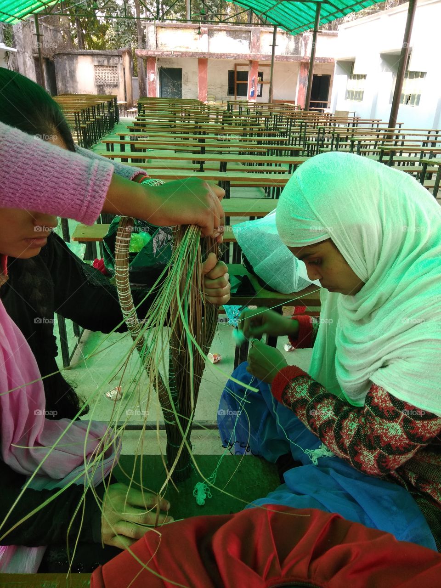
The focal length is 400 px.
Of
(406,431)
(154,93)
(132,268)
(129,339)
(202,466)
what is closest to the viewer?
(406,431)

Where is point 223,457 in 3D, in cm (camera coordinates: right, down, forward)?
(1, 52, 127)

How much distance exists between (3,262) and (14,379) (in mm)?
264

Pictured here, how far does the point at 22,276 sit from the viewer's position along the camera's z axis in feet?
3.35

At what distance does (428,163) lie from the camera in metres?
4.97

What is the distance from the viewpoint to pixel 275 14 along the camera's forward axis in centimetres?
1410

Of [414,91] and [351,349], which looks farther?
[414,91]

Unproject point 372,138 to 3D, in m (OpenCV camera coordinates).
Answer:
(2.37, -2.41, 6.24)

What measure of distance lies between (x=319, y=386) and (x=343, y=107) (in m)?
17.1

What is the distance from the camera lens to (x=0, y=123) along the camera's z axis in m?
0.54

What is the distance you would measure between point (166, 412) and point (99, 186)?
0.71 m

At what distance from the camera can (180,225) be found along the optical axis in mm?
762

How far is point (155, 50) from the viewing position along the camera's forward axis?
17609 mm

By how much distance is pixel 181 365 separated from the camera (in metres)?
0.98

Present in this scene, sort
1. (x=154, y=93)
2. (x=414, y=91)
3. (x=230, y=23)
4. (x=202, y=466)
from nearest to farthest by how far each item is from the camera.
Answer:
(x=202, y=466) → (x=414, y=91) → (x=230, y=23) → (x=154, y=93)

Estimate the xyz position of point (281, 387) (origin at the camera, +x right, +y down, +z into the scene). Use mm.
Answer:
(171, 262, 1120)

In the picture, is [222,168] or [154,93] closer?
[222,168]

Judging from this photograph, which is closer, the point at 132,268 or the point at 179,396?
the point at 179,396

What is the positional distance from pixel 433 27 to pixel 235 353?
1080cm

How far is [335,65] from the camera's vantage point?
52.4ft

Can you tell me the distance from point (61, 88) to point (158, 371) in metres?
23.2

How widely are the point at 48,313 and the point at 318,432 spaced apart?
78 centimetres

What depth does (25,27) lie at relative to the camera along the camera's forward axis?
52.4ft
